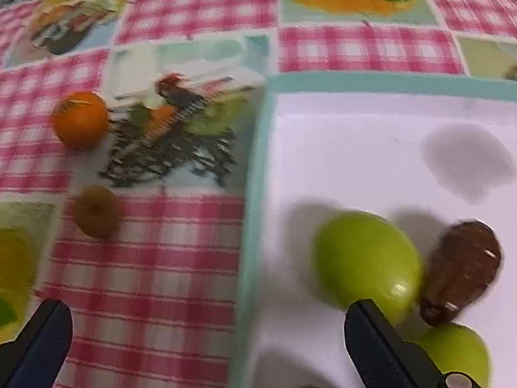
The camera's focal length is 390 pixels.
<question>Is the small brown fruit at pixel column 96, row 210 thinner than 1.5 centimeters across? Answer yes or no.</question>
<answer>No.</answer>
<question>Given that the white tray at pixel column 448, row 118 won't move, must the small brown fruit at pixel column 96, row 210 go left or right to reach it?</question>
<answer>right</answer>
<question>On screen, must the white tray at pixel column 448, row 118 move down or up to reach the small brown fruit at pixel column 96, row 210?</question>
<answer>down</answer>
